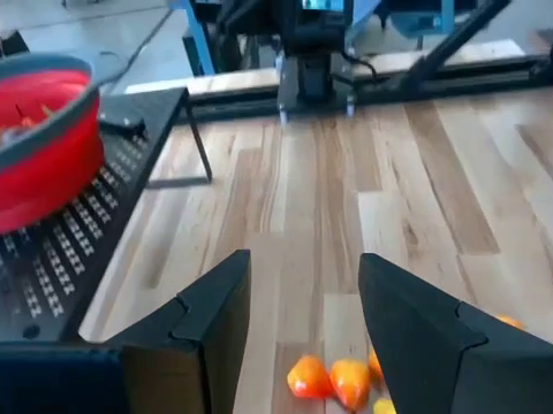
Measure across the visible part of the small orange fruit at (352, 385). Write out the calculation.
Physical span ≈ 2.9 cm
Opposite edges: (332, 385), (370, 385)
Apparent span = 370 - 332 = 38 px
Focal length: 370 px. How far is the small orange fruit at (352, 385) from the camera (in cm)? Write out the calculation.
Distance = focal length · physical span / apparent span = 370 · 2.9 / 38 = 28.2 cm
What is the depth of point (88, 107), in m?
0.28
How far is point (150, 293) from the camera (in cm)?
40.5
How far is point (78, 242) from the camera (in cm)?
27.8
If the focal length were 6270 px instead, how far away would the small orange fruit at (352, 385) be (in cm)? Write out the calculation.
Distance = focal length · physical span / apparent span = 6270 · 2.9 / 38 = 478.5 cm
